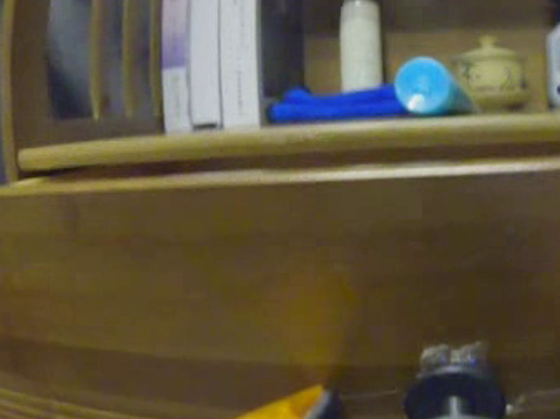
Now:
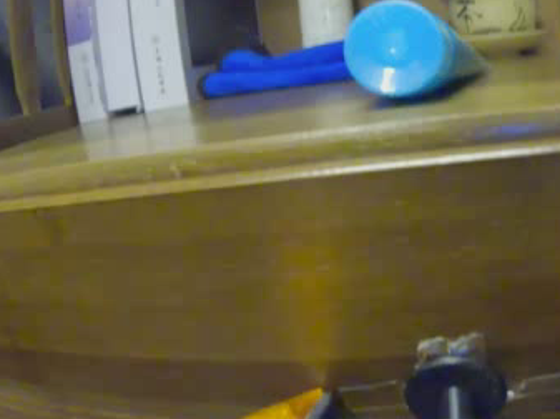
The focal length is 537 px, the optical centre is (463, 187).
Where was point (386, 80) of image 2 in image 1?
[416, 107]
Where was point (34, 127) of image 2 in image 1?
[133, 127]
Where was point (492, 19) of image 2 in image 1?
[488, 79]
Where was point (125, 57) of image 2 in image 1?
[212, 84]
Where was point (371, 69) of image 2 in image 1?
[408, 100]
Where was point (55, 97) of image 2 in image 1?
[148, 107]
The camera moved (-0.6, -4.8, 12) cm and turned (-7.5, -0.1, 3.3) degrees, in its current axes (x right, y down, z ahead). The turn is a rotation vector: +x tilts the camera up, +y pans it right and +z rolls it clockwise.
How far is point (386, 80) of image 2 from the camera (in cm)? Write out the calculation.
Same point in image 1: (416, 107)
Lens distortion: too large to triangulate
Depth ≈ 15.7 cm
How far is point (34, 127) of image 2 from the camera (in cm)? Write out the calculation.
Same point in image 1: (133, 127)
Lens distortion: too large to triangulate
Depth ≈ 26.2 cm
